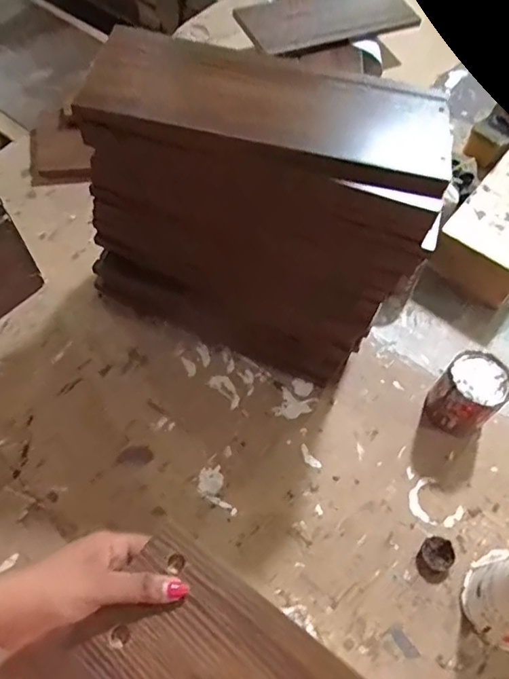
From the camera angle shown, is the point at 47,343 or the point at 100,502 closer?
the point at 100,502

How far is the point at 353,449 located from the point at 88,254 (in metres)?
0.398

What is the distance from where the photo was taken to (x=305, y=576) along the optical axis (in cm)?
50.1

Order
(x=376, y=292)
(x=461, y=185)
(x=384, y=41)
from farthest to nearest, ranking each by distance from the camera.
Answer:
1. (x=384, y=41)
2. (x=461, y=185)
3. (x=376, y=292)

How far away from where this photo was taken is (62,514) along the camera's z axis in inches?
20.08

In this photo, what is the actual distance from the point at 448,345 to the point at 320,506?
25.7cm

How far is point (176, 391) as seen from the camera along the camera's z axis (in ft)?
1.942

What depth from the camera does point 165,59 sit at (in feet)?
1.380

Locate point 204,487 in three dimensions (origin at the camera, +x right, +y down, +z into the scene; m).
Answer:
(-0.049, 0.147, 0.534)

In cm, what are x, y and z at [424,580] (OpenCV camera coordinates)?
(16.0, 22.6, 50.7)

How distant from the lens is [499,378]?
548 mm

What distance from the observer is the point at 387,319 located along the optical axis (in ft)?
2.206

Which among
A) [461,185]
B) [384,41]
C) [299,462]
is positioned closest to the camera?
[299,462]

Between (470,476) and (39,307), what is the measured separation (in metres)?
0.518

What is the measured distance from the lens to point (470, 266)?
663 millimetres

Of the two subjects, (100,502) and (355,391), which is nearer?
(100,502)

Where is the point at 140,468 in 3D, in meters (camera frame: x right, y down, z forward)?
(-0.115, 0.130, 0.541)

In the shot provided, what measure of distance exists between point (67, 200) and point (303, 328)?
367 mm

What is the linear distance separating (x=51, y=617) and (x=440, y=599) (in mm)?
341

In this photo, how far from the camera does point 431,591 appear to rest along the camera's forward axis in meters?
0.502

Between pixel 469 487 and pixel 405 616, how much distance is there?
0.484ft

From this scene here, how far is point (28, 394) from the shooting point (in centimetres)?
57.0

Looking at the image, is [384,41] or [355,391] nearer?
[355,391]
